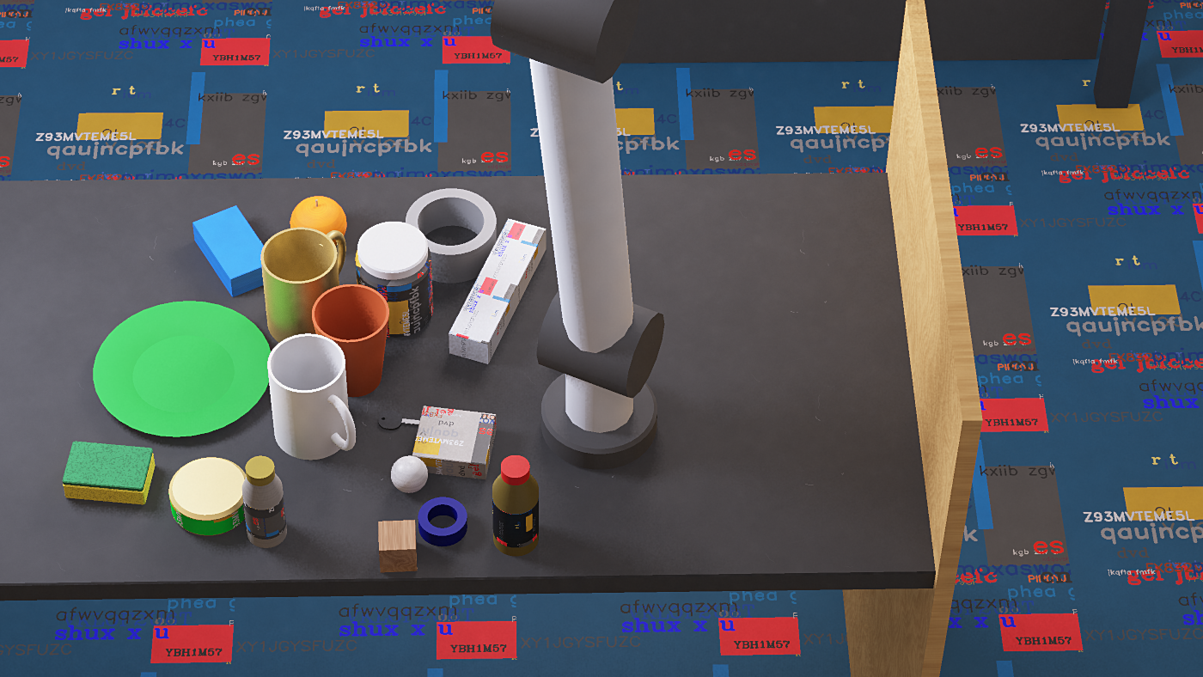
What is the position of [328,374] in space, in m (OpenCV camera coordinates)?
(-0.297, 0.039, 3.375)

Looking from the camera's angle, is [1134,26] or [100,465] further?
[1134,26]

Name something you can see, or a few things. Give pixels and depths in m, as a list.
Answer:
- jar (398,274): 3.404 m
- block (397,545): 3.245 m

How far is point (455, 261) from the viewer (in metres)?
3.514

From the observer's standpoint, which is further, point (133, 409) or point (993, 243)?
point (993, 243)

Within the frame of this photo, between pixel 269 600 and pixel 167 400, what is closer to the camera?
pixel 167 400

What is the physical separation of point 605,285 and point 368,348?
13.42 inches

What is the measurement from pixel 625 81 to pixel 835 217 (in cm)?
129.3

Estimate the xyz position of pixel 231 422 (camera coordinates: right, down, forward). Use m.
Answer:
(-0.404, 0.091, 3.383)

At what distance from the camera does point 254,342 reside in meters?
3.461

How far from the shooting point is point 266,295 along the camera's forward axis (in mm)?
3437

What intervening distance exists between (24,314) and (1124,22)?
1.925 meters

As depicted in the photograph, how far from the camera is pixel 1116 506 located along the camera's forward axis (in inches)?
170.11

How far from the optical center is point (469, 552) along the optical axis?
10.792ft

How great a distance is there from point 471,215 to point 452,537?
457mm

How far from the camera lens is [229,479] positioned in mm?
3305

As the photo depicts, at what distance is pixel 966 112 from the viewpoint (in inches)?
190.01

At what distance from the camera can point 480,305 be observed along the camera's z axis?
3472 millimetres
